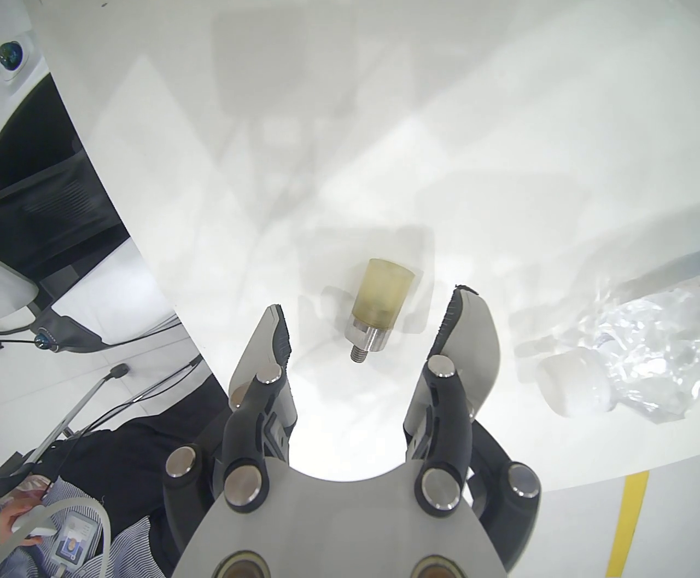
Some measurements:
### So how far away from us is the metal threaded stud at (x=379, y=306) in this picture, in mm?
It's roughly 141 mm from the lens.

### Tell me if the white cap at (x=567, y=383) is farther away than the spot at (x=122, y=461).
no

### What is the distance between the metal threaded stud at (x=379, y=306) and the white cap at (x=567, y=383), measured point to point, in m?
It's about 0.096 m.

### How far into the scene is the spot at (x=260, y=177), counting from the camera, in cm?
The camera is 14.5 cm from the spot at (x=260, y=177).

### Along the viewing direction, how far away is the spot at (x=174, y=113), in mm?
That's 137 mm.

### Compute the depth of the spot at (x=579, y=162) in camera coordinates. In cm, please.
Around 12.0 cm.

